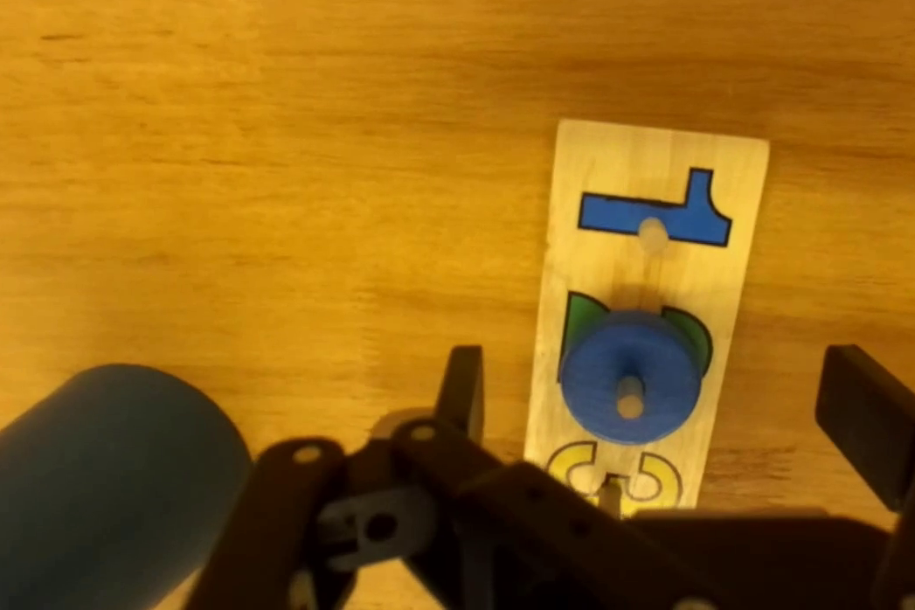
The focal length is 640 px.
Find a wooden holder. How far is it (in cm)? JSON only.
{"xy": [724, 209], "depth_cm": 17.1}
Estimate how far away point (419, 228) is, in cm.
18.7
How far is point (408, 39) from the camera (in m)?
0.170
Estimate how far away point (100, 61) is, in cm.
18.2
